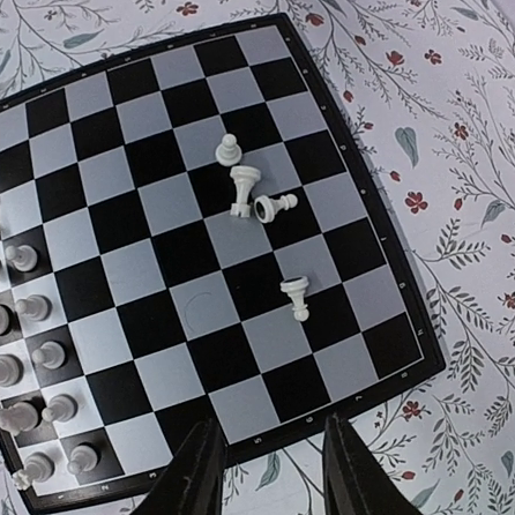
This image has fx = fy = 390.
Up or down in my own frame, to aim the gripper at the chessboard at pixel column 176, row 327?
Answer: Down.
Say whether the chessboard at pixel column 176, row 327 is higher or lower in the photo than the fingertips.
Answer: Higher.
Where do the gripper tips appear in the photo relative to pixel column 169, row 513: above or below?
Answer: Above.
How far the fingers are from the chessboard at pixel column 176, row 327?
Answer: 12.9 centimetres.
